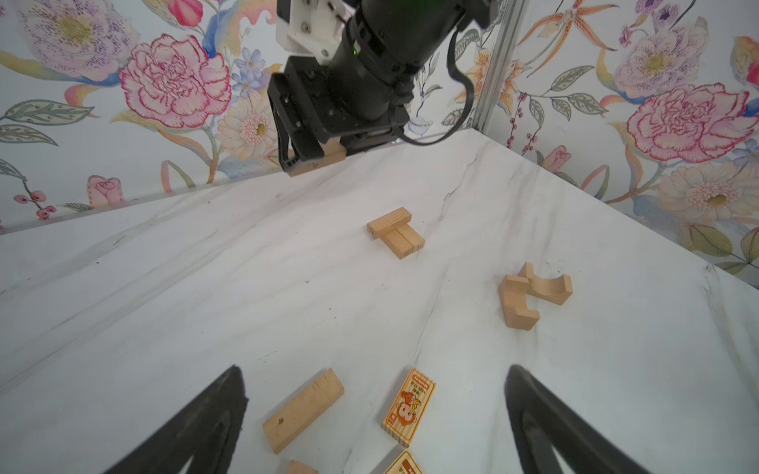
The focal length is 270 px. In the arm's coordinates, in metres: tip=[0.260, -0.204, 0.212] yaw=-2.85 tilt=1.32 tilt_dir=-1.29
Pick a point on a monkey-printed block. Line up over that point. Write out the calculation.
Monkey-printed block: at (401, 420)
Where the gripper would land: below the image
Error right in the image ≈ 0.041 m
Error up in the image ≈ 0.041 m
Image right, in the arm's axes = (cos(yaw), sin(yaw)) = (cos(-2.85), sin(-2.85)) = (-0.958, -0.287)
Image up, in the arm's axes = (-sin(yaw), cos(yaw)) = (0.287, -0.958)
Move = error right × image right + error up × image up = 0.041 × (-0.958, -0.287) + 0.041 × (0.287, -0.958) = (-0.028, -0.051) m
Target = tip + move = (0.260, -0.204) + (-0.028, -0.051) = (0.232, -0.255) m
Length of the move = √((-0.028)² + (-0.051)²) = 0.058 m
Lined up before the move (within 0.02 m)? 0.058 ≥ 0.02, so no
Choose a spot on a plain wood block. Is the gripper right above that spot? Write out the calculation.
Plain wood block: at (299, 413)
Where the gripper would land: below the image
Error right in the image ≈ -0.056 m
Error up in the image ≈ 0.046 m
Image right, in the arm's axes = (cos(yaw), sin(yaw)) = (cos(-2.85), sin(-2.85)) = (-0.958, -0.287)
Image up, in the arm's axes = (-sin(yaw), cos(yaw)) = (0.287, -0.958)
Move = error right × image right + error up × image up = -0.056 × (-0.958, -0.287) + 0.046 × (0.287, -0.958) = (0.067, -0.028) m
Target = tip + move = (0.260, -0.204) + (0.067, -0.028) = (0.327, -0.232) m
Length of the move = √(0.067² + (-0.028)²) = 0.073 m
Lined up (within 0.02 m)? 0.073 ≥ 0.02, so no
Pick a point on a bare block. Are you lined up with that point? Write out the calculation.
Bare block: at (552, 290)
Where the gripper would land: below the image
Error right in the image ≈ 0.265 m
Error up in the image ≈ 0.190 m
Image right, in the arm's axes = (cos(yaw), sin(yaw)) = (cos(-2.85), sin(-2.85)) = (-0.958, -0.287)
Image up, in the arm's axes = (-sin(yaw), cos(yaw)) = (0.287, -0.958)
Move = error right × image right + error up × image up = 0.265 × (-0.958, -0.287) + 0.190 × (0.287, -0.958) = (-0.199, -0.258) m
Target = tip + move = (0.260, -0.204) + (-0.199, -0.258) = (0.061, -0.462) m
Length of the move = √((-0.199)² + (-0.258)²) = 0.326 m
Lined up (within 0.02 m)? 0.326 ≥ 0.02, so no
